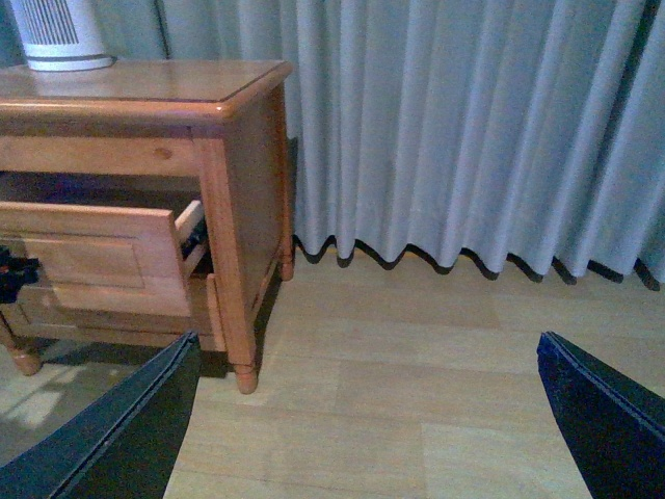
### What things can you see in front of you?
I can see a wooden cabinet with an open drawer, a white ribbed object on top, a long curtain, a pale wood-look floor and two dark gripper fingers.

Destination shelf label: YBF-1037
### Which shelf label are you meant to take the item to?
YBF-1037

### in the picture how much farther away the tall white ribbed cylinder at (57,35) is than the point at (95,251)
Answer in cm. Number only.
17.2

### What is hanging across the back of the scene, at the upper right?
A pale blue-grey curtain

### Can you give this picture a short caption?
Wooden cabinet beside a curtain

